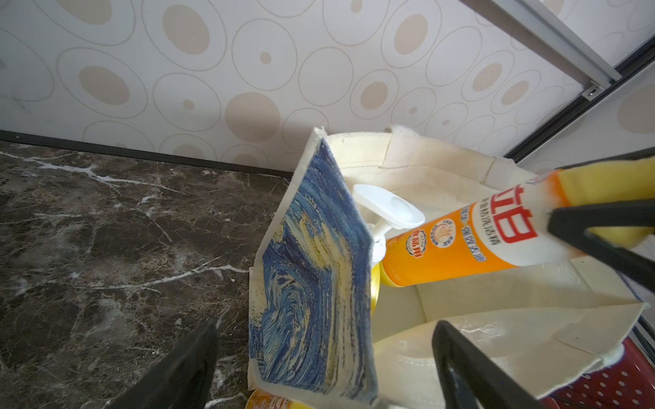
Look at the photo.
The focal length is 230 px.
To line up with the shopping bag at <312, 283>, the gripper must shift left.
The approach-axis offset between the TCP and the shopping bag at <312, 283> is 7.7 cm.
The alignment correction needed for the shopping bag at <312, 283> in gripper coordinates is 1.0 cm to the left and 5.1 cm down.
